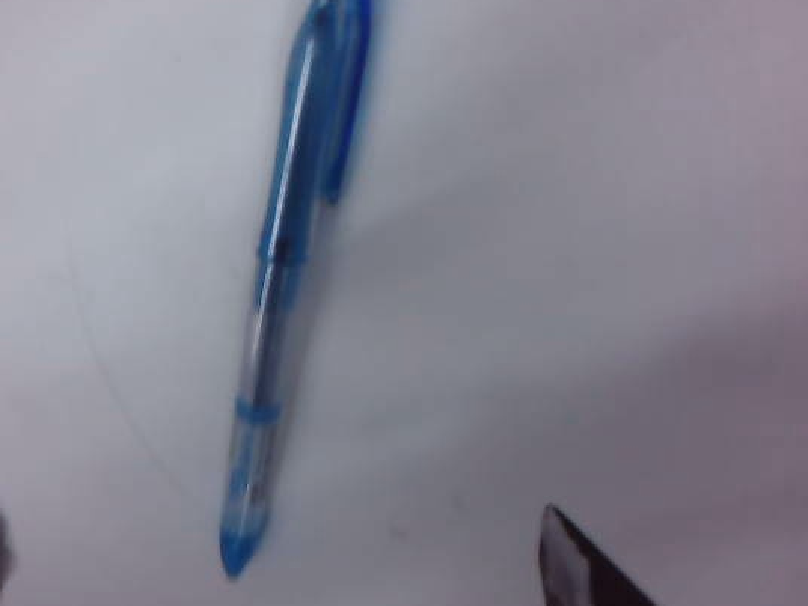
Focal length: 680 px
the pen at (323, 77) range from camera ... 0.14 m
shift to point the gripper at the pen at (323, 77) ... 0.01 m right and 0.04 m up
